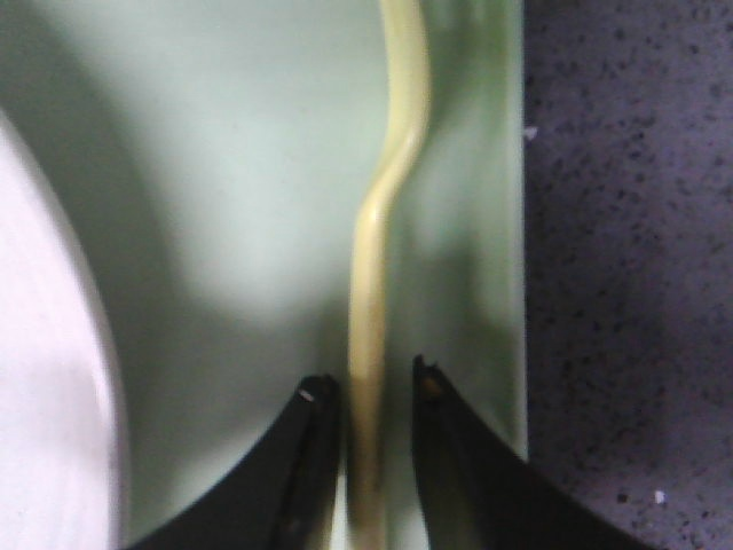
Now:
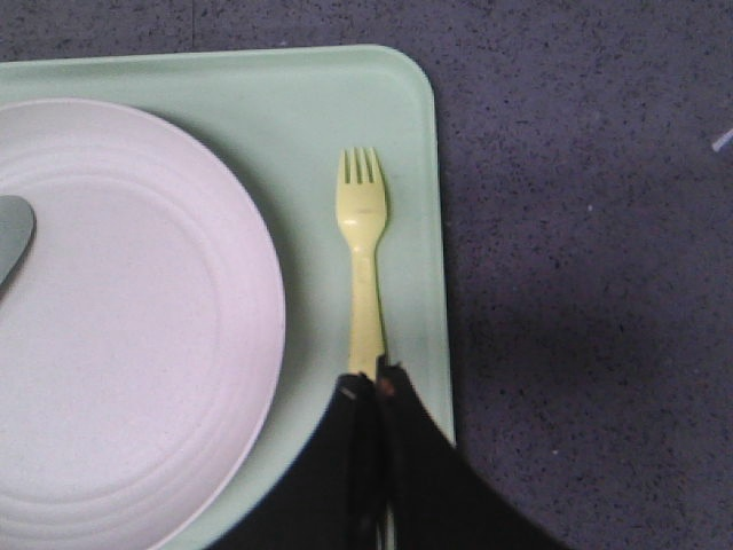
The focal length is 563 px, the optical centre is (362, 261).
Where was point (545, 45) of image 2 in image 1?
out of view
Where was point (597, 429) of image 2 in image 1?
out of view
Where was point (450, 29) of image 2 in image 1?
out of view
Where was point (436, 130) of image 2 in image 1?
out of view
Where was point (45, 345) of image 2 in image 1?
out of view
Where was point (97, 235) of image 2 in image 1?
out of view
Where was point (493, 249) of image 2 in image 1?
[632, 194]
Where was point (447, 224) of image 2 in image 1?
[528, 133]
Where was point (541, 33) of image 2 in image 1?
out of view
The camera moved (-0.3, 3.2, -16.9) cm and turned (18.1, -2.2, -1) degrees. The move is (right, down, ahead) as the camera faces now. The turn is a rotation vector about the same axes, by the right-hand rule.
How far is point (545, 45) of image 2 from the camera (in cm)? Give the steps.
In image 1: out of view, so can't triangulate
Depth ≈ 31.1 cm
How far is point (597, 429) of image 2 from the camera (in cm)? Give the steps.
In image 1: out of view, so can't triangulate
Depth ≈ 27.2 cm
